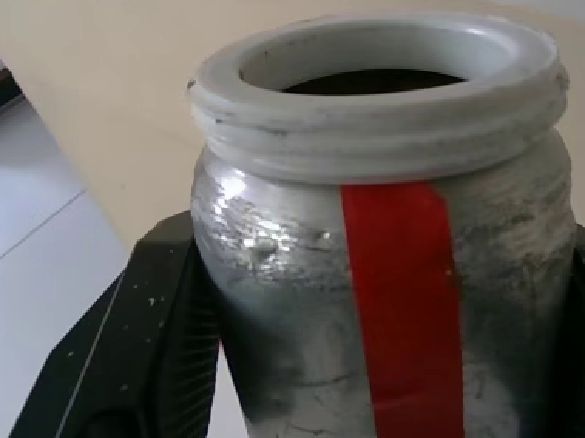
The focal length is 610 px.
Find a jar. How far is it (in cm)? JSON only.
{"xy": [385, 227], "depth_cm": 6.0}
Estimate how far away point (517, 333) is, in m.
0.067
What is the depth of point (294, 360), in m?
0.069
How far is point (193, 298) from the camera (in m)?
0.074
